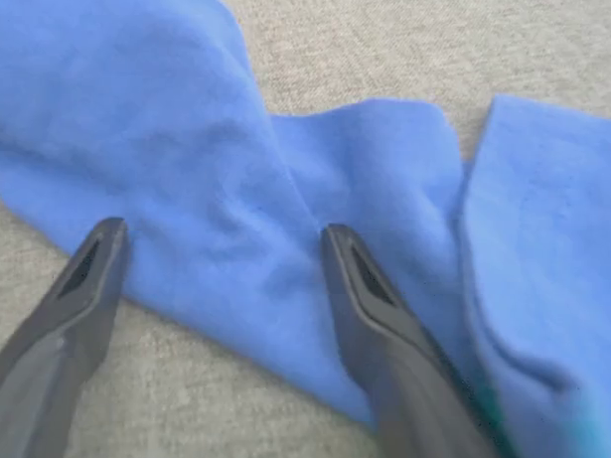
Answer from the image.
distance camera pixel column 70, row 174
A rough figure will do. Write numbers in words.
Ten centimetres.
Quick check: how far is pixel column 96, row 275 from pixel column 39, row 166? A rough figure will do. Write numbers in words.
Four centimetres.
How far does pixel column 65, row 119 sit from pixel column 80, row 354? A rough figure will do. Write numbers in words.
Five centimetres.
